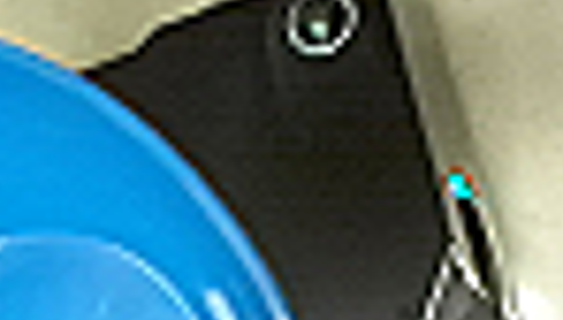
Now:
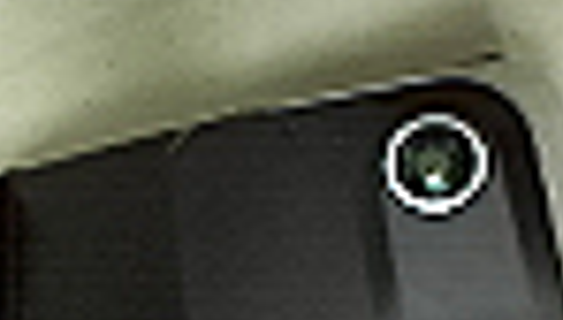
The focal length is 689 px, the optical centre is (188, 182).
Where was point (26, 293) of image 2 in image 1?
hidden
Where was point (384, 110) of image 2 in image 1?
out of view
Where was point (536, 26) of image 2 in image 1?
out of view
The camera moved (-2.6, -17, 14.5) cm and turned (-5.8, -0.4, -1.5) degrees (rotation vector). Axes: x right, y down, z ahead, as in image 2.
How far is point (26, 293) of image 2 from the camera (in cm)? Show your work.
In image 1: hidden, so can't triangulate
Depth by eye ≈ 57.7 cm
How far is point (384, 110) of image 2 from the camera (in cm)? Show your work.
In image 1: out of view, so can't triangulate
Depth by eye ≈ 40.8 cm
